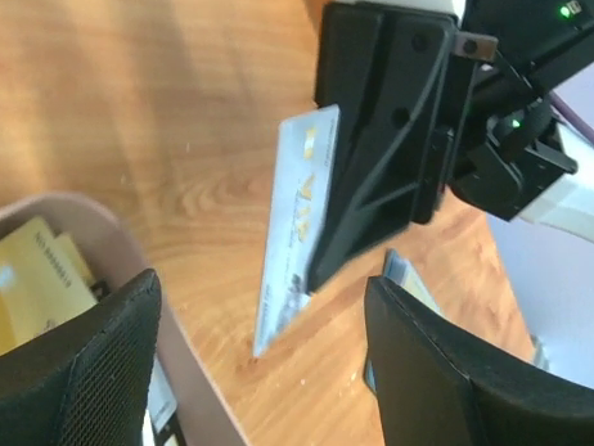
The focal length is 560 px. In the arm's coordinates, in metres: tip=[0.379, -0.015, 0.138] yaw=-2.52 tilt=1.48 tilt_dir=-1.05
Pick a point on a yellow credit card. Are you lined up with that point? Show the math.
Yellow credit card: pixel (16, 293)
Going straight down, the gripper lands at: (12, 366)
Offset right in the picture ≈ -0.019 m
Offset up in the picture ≈ 0.018 m
Picture right, in the arm's axes = (cos(yaw), sin(yaw)) = (cos(-2.52), sin(-2.52)) = (-0.813, -0.582)
Picture up, in the arm's axes = (-sin(yaw), cos(yaw)) = (0.582, -0.813)
Move = offset right · picture right + offset up · picture up = -0.019 · (-0.813, -0.582) + 0.018 · (0.582, -0.813) = (0.026, -0.004) m
Target = tip + move = (0.379, -0.015) + (0.026, -0.004) = (0.405, -0.019) m
Length of the move = √(0.026² + (-0.004)²) = 0.026 m
Lined up (within 0.02 m)? 0.026 ≥ 0.02, so no
